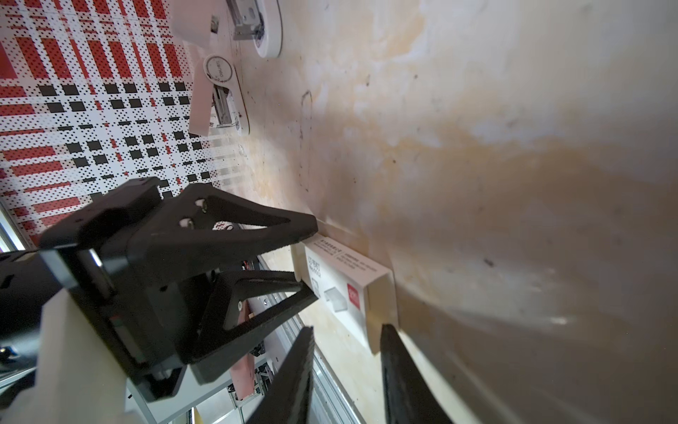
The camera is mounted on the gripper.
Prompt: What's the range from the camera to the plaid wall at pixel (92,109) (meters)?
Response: 0.538 m or so.

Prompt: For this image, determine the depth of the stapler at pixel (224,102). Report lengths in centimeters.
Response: Depth: 22.2 cm.

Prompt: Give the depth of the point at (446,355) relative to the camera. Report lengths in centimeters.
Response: Depth: 8.2 cm.

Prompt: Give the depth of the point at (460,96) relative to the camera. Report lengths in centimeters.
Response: Roughly 5.6 cm.

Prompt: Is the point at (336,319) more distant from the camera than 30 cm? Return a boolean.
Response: false

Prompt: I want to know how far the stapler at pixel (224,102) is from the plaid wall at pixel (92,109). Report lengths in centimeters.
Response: Roughly 57.1 cm.

